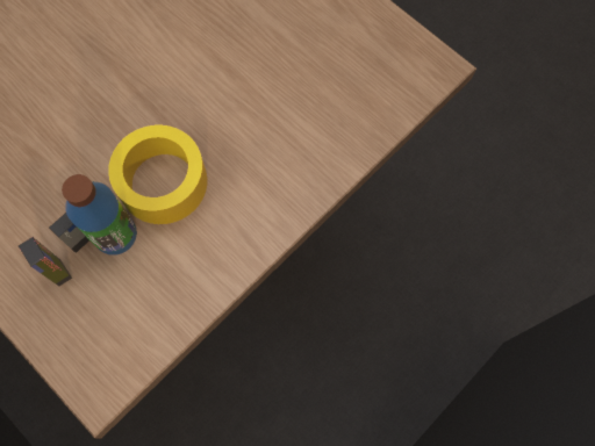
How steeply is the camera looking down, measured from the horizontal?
About 71°.

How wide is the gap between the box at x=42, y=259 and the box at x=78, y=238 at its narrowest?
About 17 millimeters.

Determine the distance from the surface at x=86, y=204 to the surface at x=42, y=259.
About 84 millimeters.

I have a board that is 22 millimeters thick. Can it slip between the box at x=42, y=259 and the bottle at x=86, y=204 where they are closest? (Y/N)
Y.

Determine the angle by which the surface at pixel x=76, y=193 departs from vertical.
About 90°.

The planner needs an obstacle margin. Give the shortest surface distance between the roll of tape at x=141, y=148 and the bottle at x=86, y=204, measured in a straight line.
About 5 millimeters.

